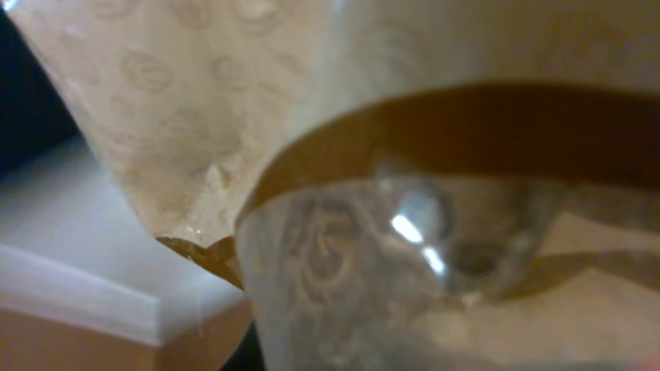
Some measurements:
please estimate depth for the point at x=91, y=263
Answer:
Approx. 24.9 inches.
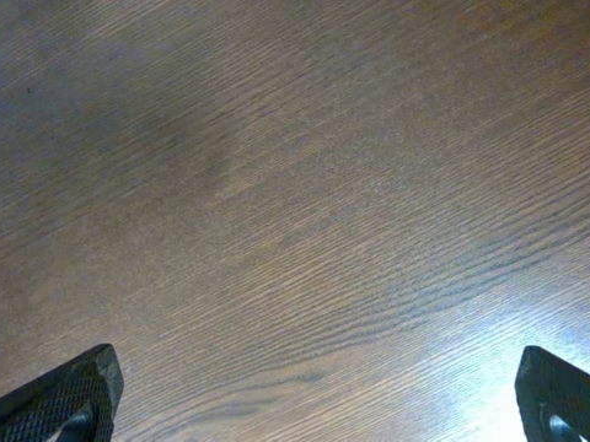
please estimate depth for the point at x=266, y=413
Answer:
Approx. 10.4 inches.
